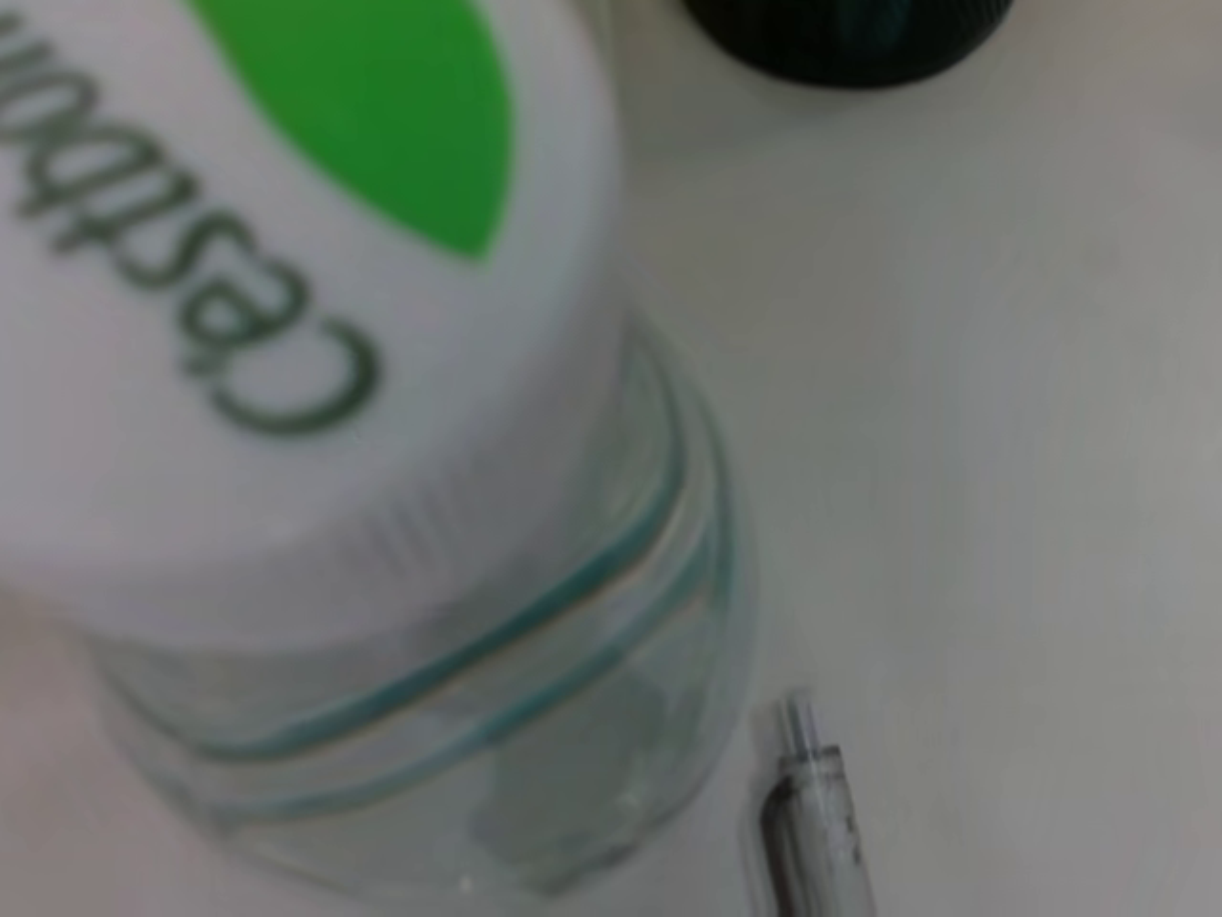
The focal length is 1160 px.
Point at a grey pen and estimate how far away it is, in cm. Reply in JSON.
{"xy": [812, 837], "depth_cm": 20.4}
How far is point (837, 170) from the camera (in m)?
0.248
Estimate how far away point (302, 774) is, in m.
0.204
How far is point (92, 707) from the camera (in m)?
0.213
